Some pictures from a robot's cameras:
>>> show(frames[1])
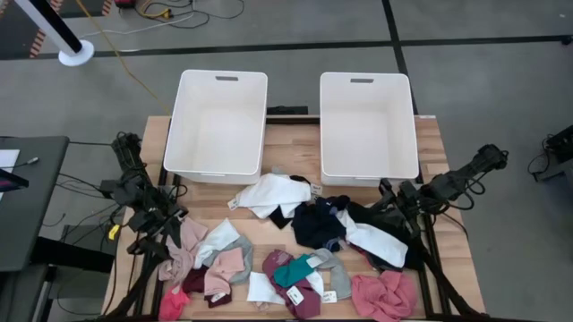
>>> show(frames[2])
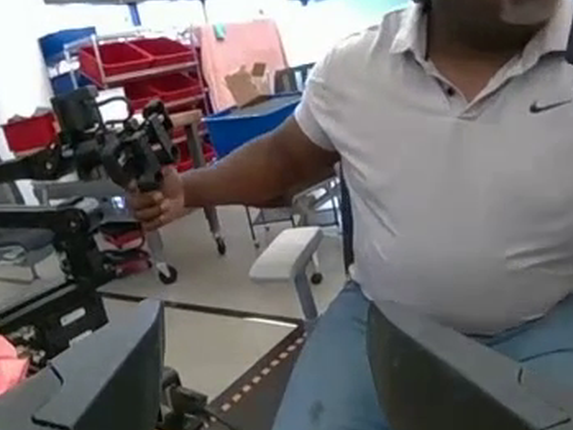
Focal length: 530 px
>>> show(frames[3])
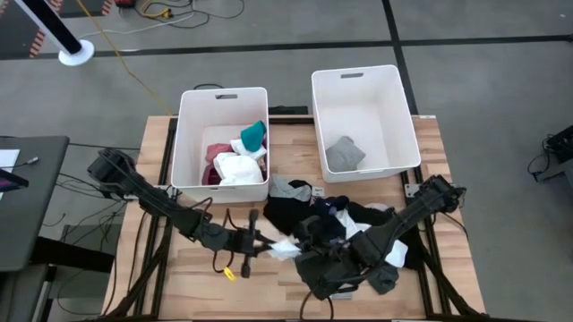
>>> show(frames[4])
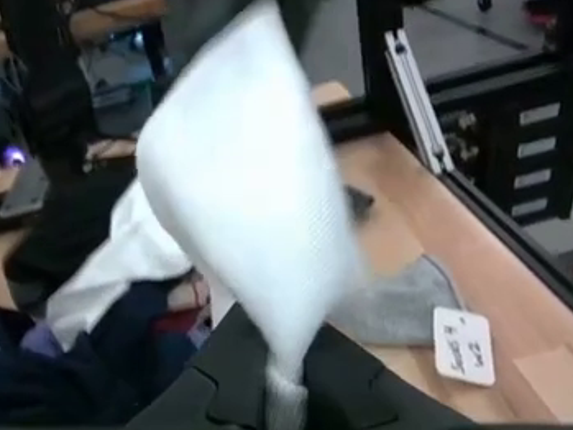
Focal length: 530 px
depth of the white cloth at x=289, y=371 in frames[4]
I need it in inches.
3.3 in.
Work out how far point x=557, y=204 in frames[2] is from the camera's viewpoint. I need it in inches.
26.5 in.
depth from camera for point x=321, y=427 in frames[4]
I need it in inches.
2.8 in.
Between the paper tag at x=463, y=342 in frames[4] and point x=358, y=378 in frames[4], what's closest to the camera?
Point x=358, y=378 in frames[4].
